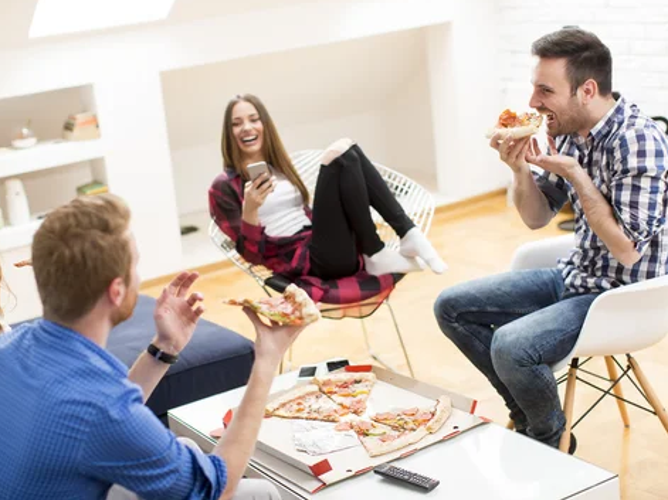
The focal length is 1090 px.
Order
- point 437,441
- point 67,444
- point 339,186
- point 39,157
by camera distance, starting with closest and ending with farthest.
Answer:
point 67,444, point 437,441, point 339,186, point 39,157

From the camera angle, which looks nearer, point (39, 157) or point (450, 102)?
point (39, 157)

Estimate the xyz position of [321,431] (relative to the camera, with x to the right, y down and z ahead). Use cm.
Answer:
(-3, 45, 270)

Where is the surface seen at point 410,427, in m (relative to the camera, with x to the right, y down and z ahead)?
(0.19, 0.43, 2.65)

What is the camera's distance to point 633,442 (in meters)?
3.30

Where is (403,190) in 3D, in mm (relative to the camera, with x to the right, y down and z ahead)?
(284, -243, 4451)

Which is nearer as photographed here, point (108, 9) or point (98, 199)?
point (98, 199)

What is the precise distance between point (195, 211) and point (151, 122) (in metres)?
1.34

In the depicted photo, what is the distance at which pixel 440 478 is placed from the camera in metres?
2.41

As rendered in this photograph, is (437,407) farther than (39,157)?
No

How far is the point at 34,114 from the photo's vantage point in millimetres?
5562

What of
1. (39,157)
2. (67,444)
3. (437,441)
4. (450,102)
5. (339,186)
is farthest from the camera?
(450,102)

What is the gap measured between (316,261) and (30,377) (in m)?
2.15

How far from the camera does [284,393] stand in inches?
117

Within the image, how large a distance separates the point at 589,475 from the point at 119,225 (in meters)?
1.15

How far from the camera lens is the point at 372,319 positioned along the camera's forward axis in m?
4.80

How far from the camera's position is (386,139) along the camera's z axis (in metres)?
7.34

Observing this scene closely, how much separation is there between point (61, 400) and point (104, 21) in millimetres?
3906

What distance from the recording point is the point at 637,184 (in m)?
2.76

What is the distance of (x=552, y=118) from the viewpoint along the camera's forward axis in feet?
9.69

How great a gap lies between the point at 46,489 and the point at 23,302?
3.54m

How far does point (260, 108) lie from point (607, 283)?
1654 mm

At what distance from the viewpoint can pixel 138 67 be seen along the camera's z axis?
5399mm
